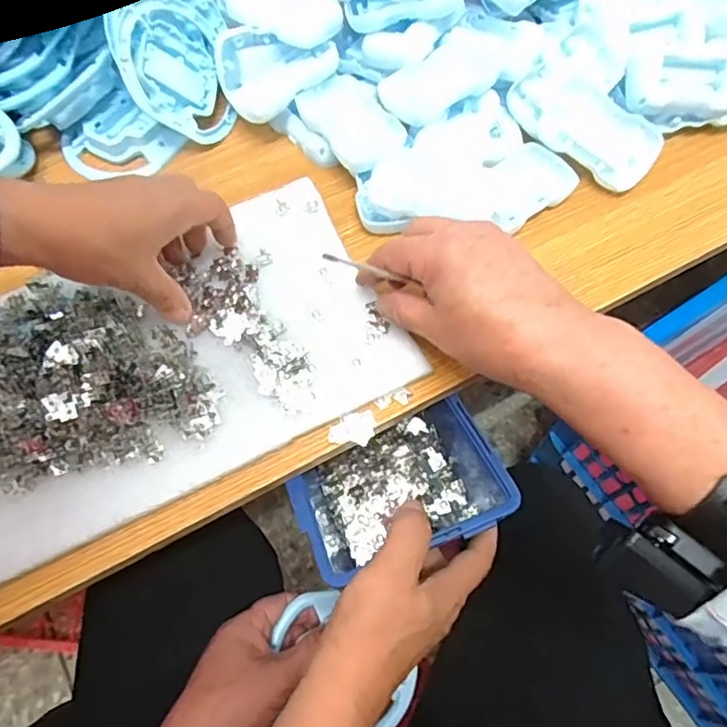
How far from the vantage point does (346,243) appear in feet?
1.394

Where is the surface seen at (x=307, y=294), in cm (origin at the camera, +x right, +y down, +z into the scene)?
(-3.8, -4.7, 39.0)

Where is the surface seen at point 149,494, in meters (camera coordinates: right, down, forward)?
(-0.124, 0.076, 0.333)

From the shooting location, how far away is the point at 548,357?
283 mm

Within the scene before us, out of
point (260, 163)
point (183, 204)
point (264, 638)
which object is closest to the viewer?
point (183, 204)

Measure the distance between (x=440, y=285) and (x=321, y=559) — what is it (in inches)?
6.50

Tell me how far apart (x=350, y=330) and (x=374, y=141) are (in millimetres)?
157

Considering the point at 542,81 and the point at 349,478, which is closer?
the point at 349,478

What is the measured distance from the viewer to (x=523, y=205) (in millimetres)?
428

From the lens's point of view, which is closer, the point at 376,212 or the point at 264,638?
the point at 264,638

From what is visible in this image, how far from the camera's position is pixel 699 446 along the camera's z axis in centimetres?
26.2

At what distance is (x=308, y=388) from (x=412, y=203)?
158 millimetres

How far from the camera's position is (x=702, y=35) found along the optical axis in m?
0.461

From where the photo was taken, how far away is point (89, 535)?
32.2 cm

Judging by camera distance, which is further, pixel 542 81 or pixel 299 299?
pixel 542 81

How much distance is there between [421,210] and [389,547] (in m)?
0.238

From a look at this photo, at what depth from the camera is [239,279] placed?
0.396m

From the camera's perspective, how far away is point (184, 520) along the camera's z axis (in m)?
0.334

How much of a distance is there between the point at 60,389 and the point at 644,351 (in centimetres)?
32.2

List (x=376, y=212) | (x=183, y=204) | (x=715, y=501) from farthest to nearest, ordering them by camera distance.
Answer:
(x=376, y=212)
(x=183, y=204)
(x=715, y=501)

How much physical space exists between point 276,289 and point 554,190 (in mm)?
222

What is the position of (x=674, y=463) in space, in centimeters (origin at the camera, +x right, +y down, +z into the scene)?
(14.4, 4.6, 26.5)

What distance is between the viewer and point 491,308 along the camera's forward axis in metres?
0.297
